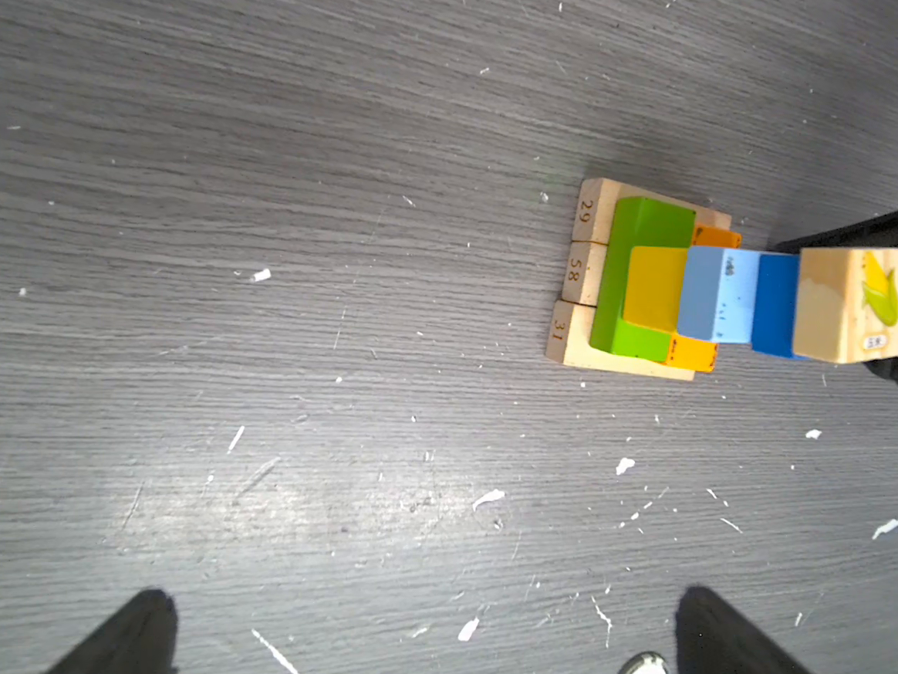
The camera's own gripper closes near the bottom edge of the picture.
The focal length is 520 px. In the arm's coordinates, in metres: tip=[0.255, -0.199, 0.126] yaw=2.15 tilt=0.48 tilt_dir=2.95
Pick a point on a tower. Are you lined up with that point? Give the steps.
Tower: at (702, 292)
Where the gripper would land: (308, 428)
Gap right in the picture ≈ 0.119 m
Gap up in the picture ≈ 0.050 m
Picture right, in the arm's axes = (cos(yaw), sin(yaw)) = (cos(2.15), sin(2.15)) = (-0.547, 0.837)
Picture up, in the arm's axes = (-sin(yaw), cos(yaw)) = (-0.837, -0.547)
Move = gap right · picture right + gap up · picture up = 0.119 · (-0.547, 0.837) + 0.050 · (-0.837, -0.547) = (-0.107, 0.072) m
Goal = tip + move = (0.255, -0.199) + (-0.107, 0.072) = (0.148, -0.127) m
Distance to move = √((-0.107)² + 0.072²) = 0.129 m
Lined up (within 0.02 m)? 0.129 ≥ 0.02, so no
